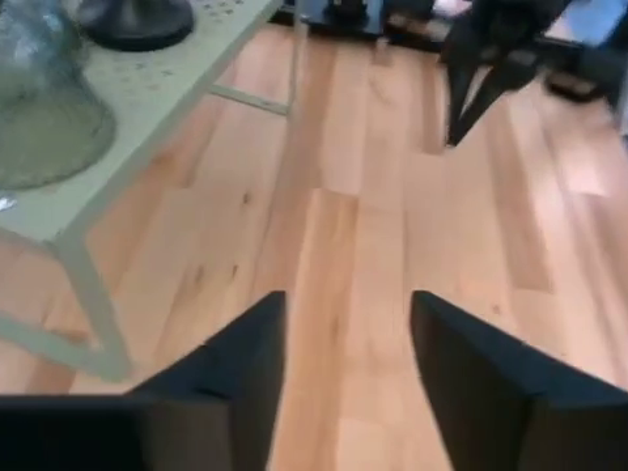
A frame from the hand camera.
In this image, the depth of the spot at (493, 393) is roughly 0.067 meters.
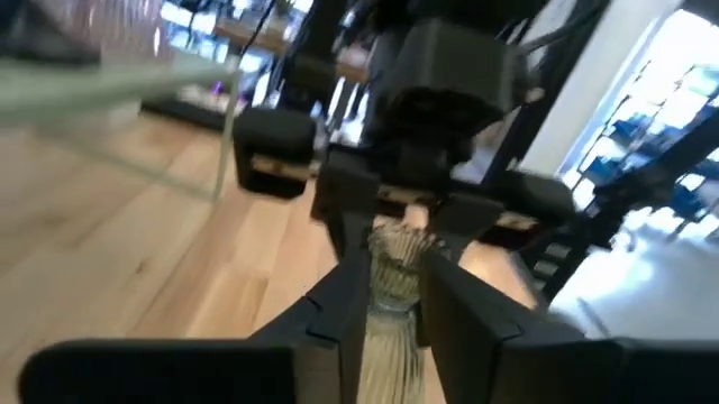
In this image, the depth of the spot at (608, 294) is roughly 2.301 meters.
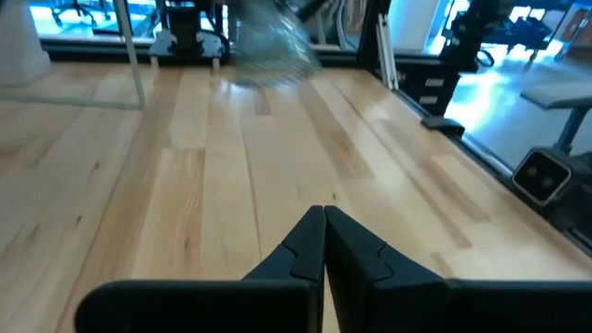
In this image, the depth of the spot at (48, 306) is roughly 0.183 meters.
